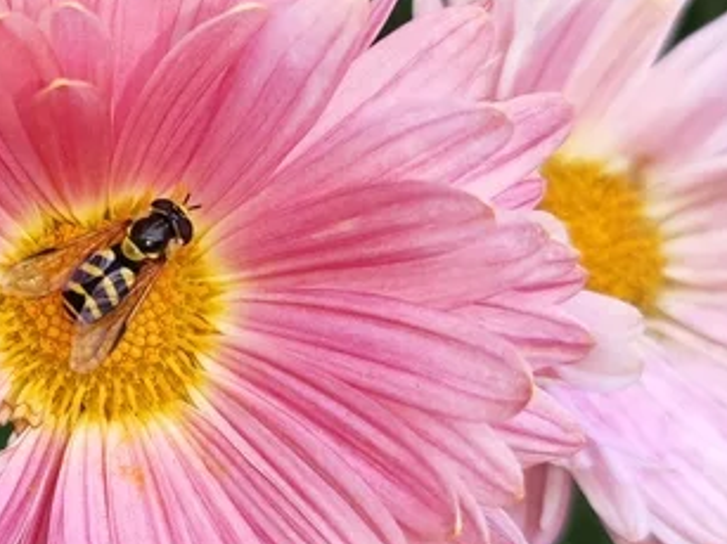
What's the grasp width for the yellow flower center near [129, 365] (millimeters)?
18
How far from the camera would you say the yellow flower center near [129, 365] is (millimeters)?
157
